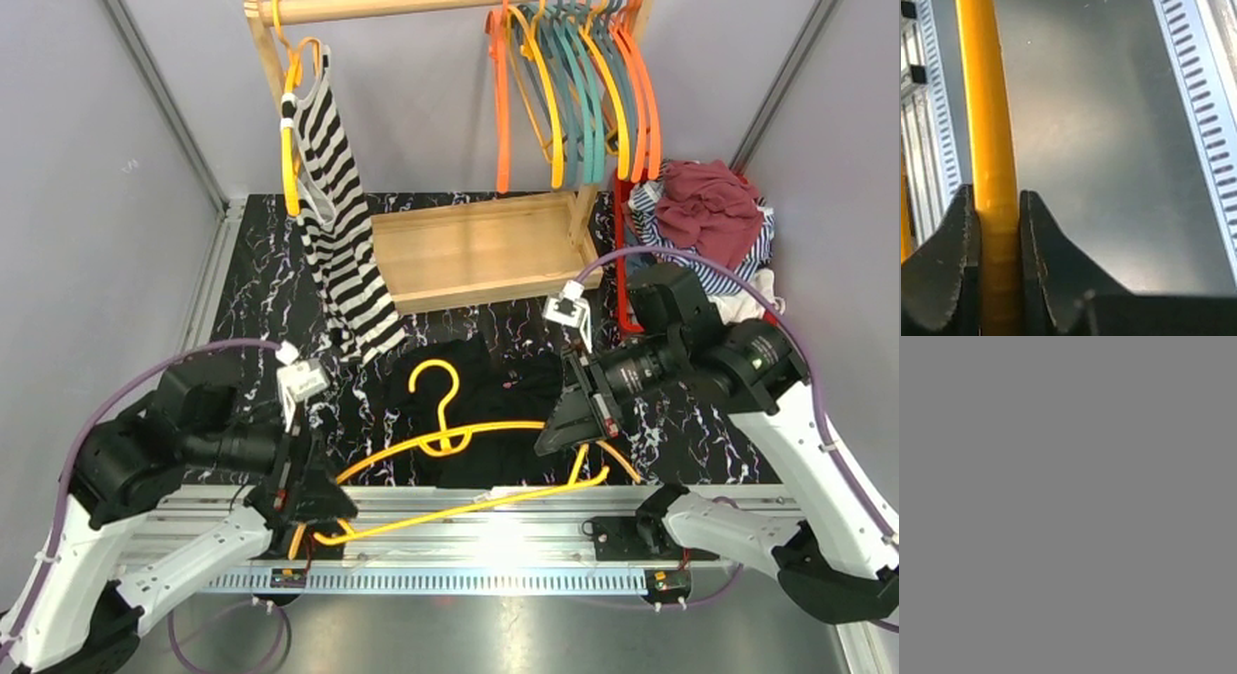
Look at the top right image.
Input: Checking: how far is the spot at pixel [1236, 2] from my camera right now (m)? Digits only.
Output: 0.466
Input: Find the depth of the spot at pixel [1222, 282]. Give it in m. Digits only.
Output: 0.481
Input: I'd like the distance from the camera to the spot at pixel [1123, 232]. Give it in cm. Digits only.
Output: 54.7
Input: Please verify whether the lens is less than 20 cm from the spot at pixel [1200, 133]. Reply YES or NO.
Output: NO
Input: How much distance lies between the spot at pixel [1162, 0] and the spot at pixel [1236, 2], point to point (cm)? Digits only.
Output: 7.3
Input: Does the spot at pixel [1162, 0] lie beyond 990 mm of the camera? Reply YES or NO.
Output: NO
